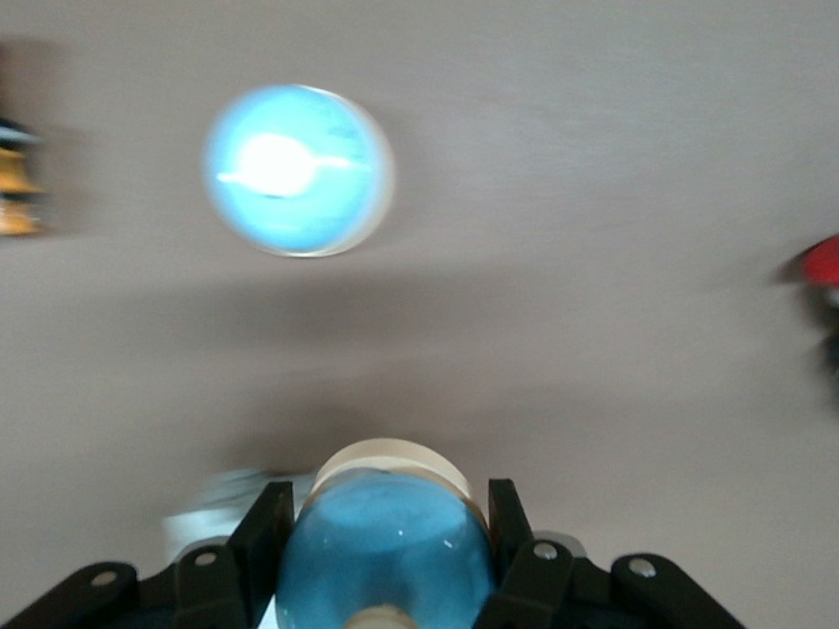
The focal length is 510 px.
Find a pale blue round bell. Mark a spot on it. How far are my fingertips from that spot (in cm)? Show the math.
Where the fingertips would meet: at (389, 501), depth ≈ 16.4 cm
Pale blue round bell: at (298, 157), depth ≈ 16.7 cm
Forward = object depth − fingertip depth = 16.7 − 16.4 = 0.3 cm
Right of the fingertips ≈ -3.0 cm
Down from the fingertips ≈ -11.2 cm
Distance = √(forward² + right² + down²) = √(0.3² + (-3.0)² + (-11.2)²) = 11.6 cm
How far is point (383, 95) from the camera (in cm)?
20.0
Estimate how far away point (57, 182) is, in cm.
21.0
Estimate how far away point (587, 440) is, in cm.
22.5
